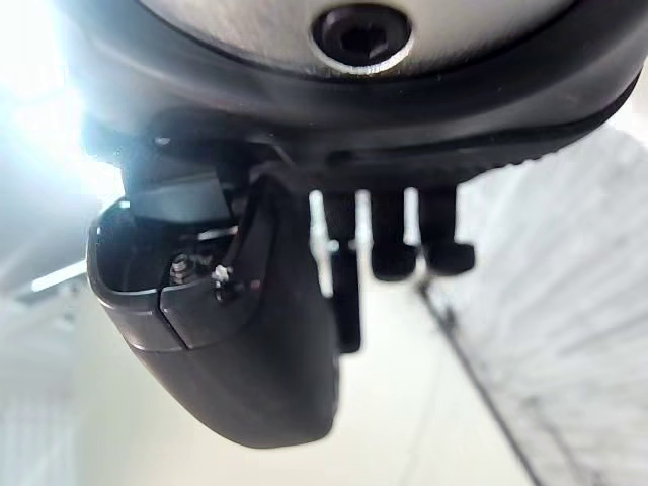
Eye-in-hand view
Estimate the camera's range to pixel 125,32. Roughly 0.041 metres from the viewpoint.
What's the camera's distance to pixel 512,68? The camera is 0.047 metres from pixel 512,68.
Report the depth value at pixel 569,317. It's 1.063 metres away.
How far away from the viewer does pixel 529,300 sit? 1.251 metres.
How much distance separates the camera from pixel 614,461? The depth is 1.087 metres.
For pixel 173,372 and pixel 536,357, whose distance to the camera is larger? That's pixel 536,357.
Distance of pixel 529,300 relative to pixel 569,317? About 0.191 metres.
